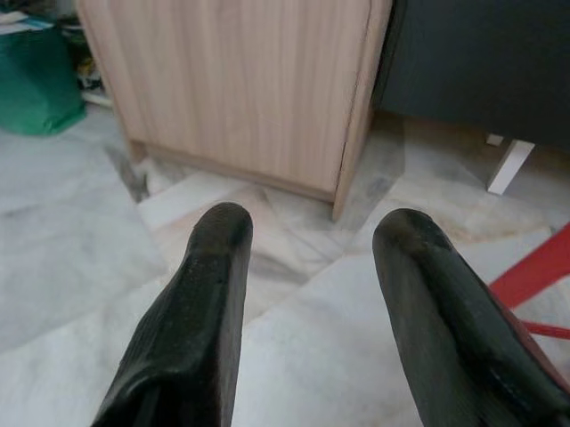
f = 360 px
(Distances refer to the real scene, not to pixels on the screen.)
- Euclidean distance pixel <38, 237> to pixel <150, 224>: 24.5 cm
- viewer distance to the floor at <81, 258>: 77.9 cm
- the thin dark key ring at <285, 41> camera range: Not visible
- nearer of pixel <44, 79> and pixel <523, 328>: Pixel <523, 328>
